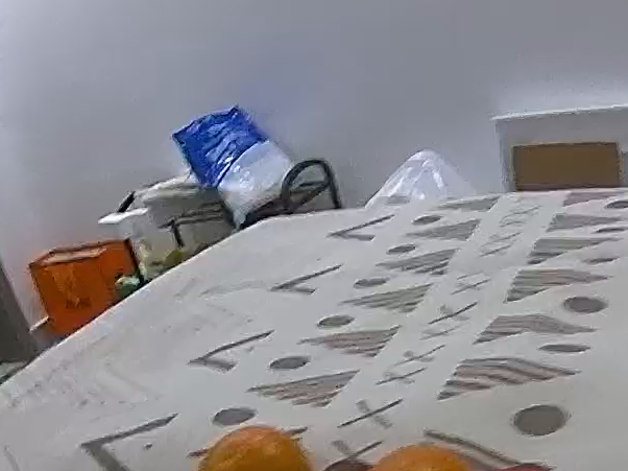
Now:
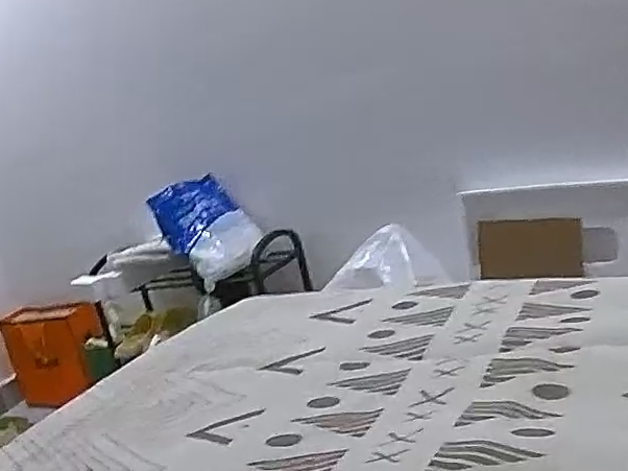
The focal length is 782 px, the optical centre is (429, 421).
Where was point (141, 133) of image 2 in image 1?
[166, 68]
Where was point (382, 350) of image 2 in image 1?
[401, 266]
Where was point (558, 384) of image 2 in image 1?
[592, 297]
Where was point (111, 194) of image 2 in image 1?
[138, 132]
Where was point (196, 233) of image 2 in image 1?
[225, 166]
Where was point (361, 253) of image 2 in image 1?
[393, 180]
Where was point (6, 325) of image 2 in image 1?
[36, 267]
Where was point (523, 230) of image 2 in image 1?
[559, 154]
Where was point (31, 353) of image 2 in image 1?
[62, 294]
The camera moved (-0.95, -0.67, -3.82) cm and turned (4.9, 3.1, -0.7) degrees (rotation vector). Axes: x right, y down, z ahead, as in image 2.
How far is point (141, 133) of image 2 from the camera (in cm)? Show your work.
In image 1: (166, 68)
Lens distortion: too large to triangulate
Depth ≈ 204.6 cm
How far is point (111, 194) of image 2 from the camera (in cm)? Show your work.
In image 1: (138, 132)
Lens distortion: too large to triangulate
Depth ≈ 218.7 cm
